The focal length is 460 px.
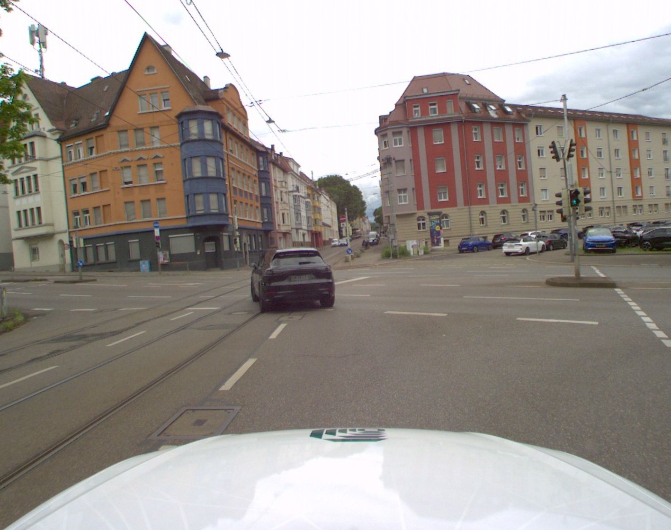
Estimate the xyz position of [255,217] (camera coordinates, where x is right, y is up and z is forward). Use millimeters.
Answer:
(-9698, 5684, 55805)

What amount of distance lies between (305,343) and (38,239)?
51857mm

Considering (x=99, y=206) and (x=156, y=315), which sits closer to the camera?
(x=156, y=315)

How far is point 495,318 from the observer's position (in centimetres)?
952

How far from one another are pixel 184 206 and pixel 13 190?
71.3 ft

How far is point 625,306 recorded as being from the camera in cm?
1050

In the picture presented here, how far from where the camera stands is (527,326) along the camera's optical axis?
28.8 feet

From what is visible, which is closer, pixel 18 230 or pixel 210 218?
pixel 210 218

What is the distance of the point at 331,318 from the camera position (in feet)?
33.2

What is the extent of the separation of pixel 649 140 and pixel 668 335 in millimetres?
74502

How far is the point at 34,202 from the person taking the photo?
156 ft

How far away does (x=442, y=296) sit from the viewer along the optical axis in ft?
44.5

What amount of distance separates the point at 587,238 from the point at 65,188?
47278 mm

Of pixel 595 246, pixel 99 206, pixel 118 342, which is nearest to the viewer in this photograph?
pixel 118 342

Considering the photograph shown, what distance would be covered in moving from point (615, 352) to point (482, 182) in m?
50.0

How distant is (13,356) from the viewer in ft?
28.3

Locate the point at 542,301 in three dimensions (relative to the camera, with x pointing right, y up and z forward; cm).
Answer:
(536, -93, 1185)

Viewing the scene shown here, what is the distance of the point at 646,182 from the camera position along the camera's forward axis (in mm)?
66455

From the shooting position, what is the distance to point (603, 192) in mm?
62576

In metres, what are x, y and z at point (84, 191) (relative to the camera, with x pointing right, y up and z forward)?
(-24.66, 7.20, 45.21)

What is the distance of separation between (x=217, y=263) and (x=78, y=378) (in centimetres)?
3834

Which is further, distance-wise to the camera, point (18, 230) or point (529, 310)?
point (18, 230)

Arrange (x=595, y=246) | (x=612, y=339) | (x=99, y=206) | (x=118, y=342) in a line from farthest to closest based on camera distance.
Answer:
(x=99, y=206)
(x=595, y=246)
(x=118, y=342)
(x=612, y=339)
